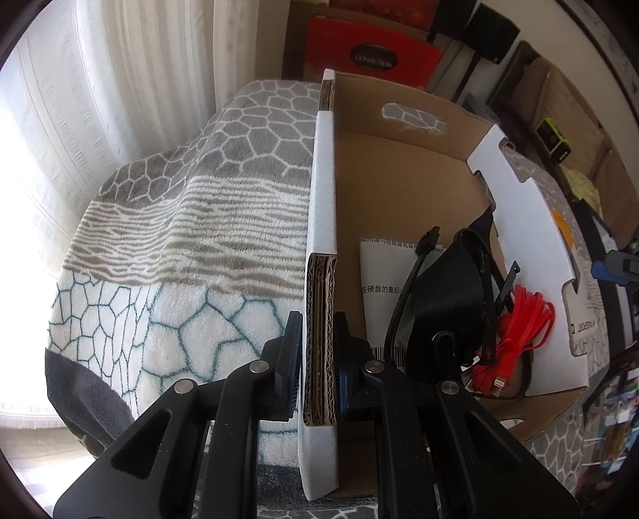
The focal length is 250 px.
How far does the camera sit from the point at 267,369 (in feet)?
0.260

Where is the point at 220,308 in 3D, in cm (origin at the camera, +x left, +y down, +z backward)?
(5.7, 2.9, -13.4)

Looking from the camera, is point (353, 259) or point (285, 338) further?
point (353, 259)

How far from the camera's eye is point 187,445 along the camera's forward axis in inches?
1.87

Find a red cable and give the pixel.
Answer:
(527, 319)

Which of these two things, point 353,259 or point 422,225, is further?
point 422,225

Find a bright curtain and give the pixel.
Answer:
[80,100]

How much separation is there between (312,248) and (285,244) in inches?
2.98

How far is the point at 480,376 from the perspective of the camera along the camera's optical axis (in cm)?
10.8

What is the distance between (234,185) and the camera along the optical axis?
0.573 ft

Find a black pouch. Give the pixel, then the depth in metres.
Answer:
[447, 296], 0.113 metres

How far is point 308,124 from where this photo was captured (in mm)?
216

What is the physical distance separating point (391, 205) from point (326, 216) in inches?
4.07

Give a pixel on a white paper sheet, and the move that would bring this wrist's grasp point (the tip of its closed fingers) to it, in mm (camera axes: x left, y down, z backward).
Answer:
[383,288], offset (-39, -17, -12)

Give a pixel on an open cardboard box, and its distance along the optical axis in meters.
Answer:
[415,176], 0.201 meters

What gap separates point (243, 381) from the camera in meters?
0.072

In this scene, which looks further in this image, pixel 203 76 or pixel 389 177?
pixel 203 76

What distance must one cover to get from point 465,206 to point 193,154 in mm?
298

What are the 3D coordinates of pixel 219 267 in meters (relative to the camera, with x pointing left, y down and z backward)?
(0.061, 0.005, -0.146)

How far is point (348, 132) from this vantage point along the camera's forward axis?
0.212 metres

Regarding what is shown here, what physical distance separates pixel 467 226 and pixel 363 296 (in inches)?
4.32

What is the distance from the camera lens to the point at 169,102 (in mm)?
234
